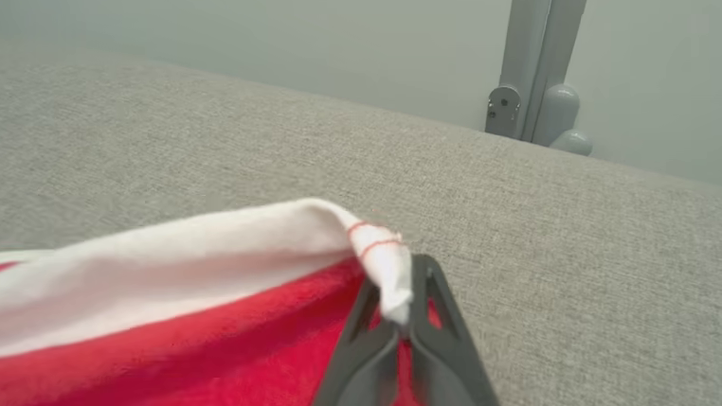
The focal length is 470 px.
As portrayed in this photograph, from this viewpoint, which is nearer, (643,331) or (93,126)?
(643,331)

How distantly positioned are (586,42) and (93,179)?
1.491ft

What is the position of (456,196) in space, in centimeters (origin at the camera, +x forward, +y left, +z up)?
(20.4, -4.2, 0.3)

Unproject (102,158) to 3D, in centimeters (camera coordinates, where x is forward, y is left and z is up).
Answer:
(23.2, 12.4, 2.1)

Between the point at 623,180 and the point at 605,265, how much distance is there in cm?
6.7

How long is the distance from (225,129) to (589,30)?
15.20 inches

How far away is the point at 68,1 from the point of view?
741 mm

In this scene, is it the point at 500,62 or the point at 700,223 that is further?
the point at 500,62

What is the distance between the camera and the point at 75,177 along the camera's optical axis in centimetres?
22.1

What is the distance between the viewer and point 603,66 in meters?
0.473

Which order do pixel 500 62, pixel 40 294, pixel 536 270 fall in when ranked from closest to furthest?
1. pixel 40 294
2. pixel 536 270
3. pixel 500 62

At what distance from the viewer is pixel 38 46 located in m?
0.355

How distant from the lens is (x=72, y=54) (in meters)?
0.343

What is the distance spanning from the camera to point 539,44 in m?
0.487

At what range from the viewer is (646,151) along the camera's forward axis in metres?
0.506

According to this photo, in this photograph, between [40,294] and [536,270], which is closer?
[40,294]

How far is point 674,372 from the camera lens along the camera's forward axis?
135 mm

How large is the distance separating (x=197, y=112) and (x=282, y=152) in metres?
0.067

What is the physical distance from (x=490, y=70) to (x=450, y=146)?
0.315m

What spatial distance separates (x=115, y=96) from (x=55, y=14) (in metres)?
0.643

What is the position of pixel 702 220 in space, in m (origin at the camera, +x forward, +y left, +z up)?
(0.193, -0.148, -0.007)

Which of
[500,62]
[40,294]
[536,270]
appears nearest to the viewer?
[40,294]

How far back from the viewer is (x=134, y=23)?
27.94 inches
